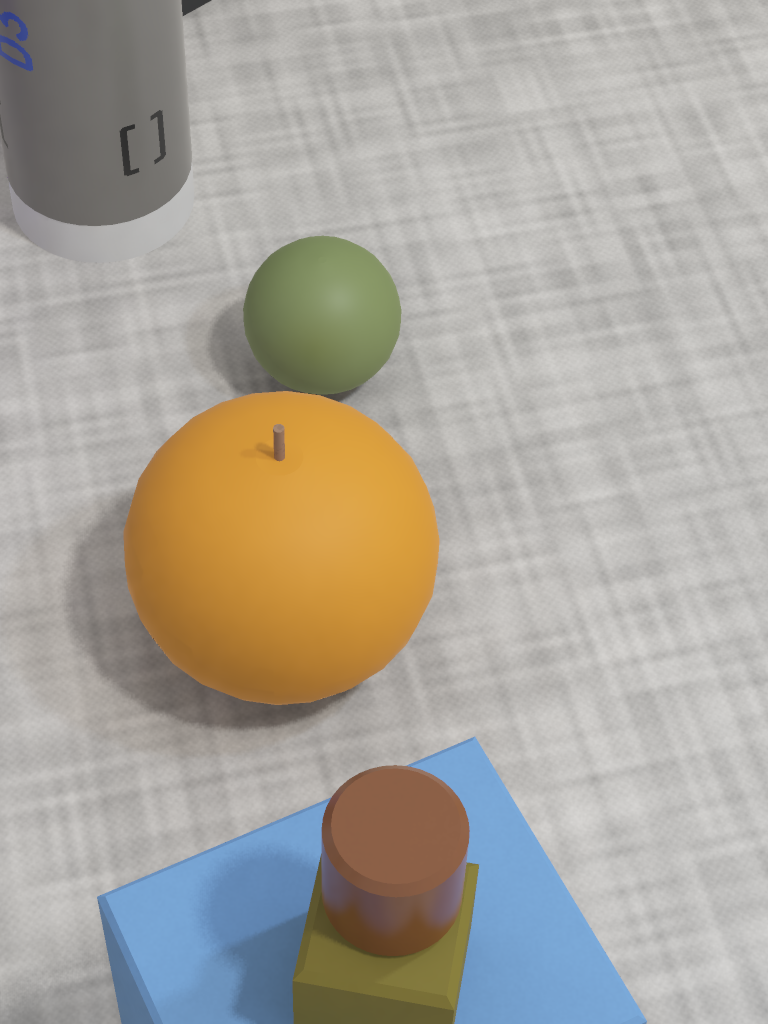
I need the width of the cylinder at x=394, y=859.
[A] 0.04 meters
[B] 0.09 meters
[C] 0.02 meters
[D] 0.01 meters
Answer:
[C] 0.02 meters
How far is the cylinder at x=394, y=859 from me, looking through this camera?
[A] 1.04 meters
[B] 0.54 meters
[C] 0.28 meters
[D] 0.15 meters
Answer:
[C] 0.28 meters
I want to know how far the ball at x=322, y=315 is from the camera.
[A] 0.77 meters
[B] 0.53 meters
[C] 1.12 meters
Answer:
[B] 0.53 meters
